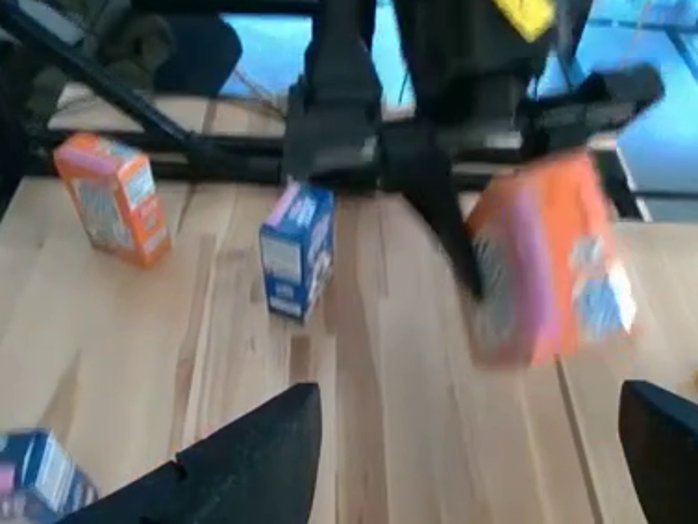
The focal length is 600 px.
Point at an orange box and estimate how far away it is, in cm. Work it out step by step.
Location: (102, 169)
Edge pixels: (88, 134), (149, 265)
Apparent span = sqrt((149 - 88)^2 + (265 - 134)^2) = 145 px
Actual span: about 13.8 cm
Distance = focal length * actual span / apparent span = 600 * 13.8 / 145 = 57.1 cm
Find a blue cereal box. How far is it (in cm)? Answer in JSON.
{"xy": [300, 224], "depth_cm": 52.8}
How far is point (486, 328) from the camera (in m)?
0.281
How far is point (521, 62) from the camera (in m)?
0.255
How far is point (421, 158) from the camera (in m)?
0.274
